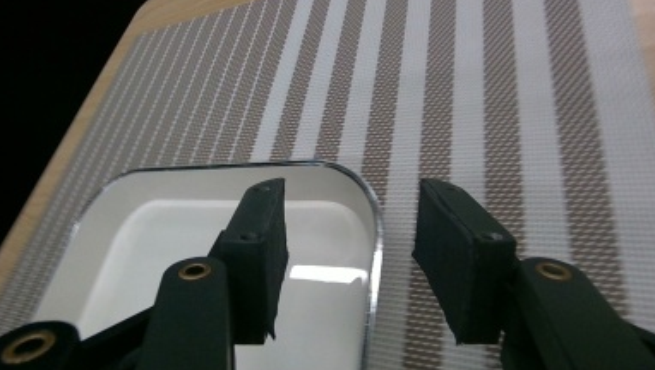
> Depth of the point at (487, 55) from the viewer?
15.0 centimeters
> Quick one: depth of the point at (18, 321)?
19.0 centimeters
> How far is the point at (162, 254) located from the point at (57, 324)?
11.8 centimeters
> Find the real distance, not the image one, between the point at (367, 153) and the point at (297, 352).
7.8 centimeters
> depth of the point at (162, 254)
17.0 centimeters
